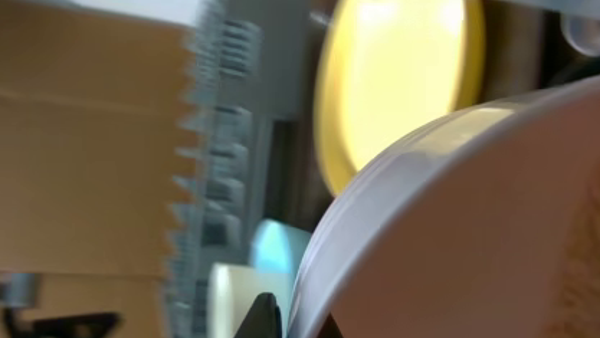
Question: What's the z-distance of pixel x=9, y=89 from the camera (centimetres)? Return JSON.
Answer: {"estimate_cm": 97.3}

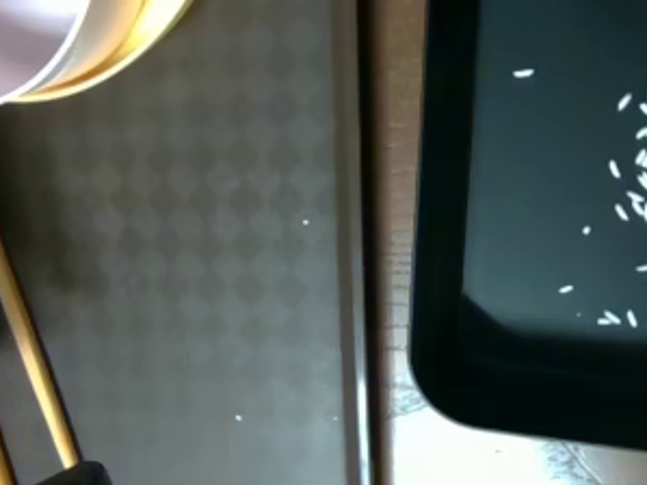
Question: What's the z-distance of pixel x=384, y=226 from the camera (centimetres)? Return JSON.
Answer: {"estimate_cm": 27.0}

